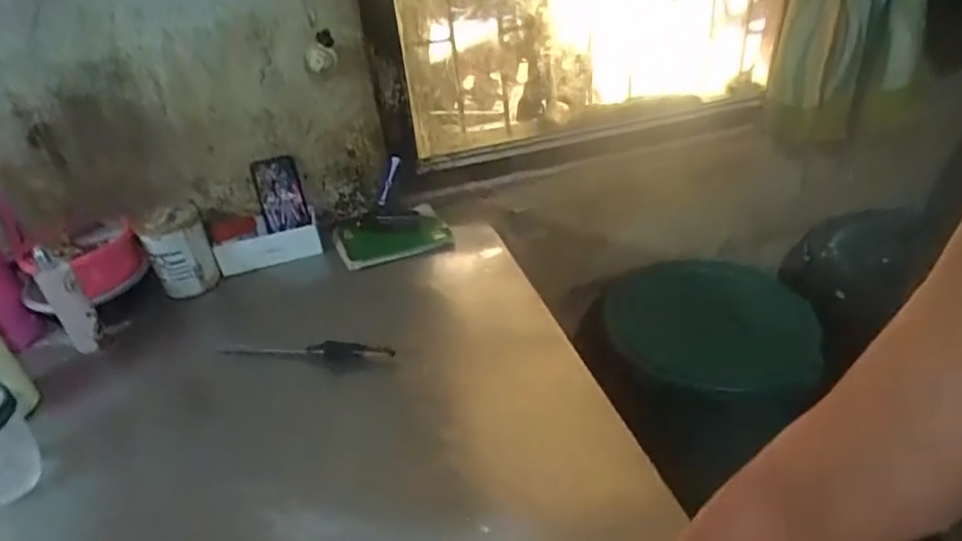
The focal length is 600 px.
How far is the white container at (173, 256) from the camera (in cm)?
102.3
